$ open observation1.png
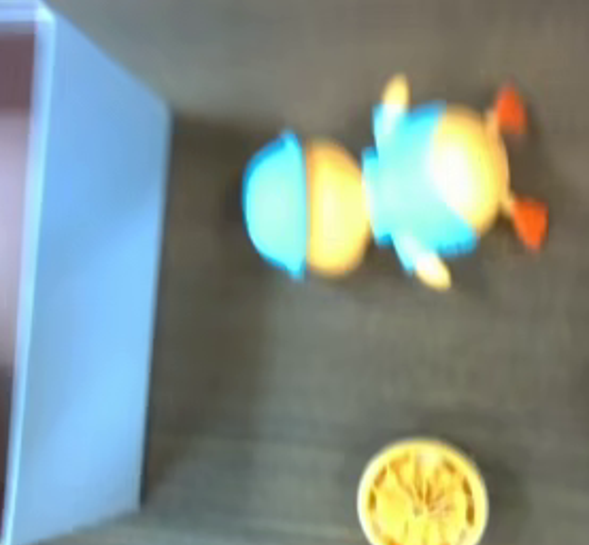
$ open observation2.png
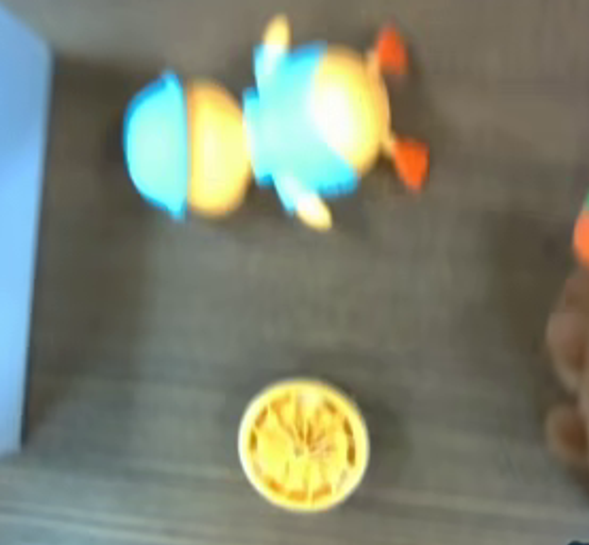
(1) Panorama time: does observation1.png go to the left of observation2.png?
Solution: Yes
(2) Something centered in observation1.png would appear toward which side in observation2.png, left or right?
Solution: Left
